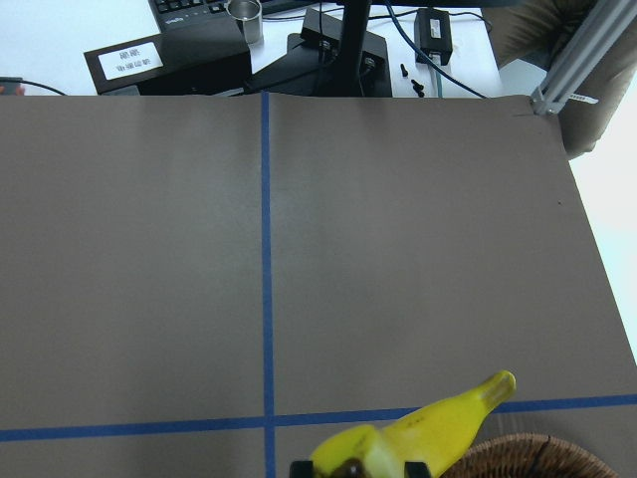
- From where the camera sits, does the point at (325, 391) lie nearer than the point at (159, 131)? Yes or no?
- Yes.
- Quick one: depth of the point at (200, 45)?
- 26.9 inches.
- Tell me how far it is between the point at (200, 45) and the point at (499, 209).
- 19.1 inches.
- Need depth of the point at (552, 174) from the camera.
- 23.3 inches.
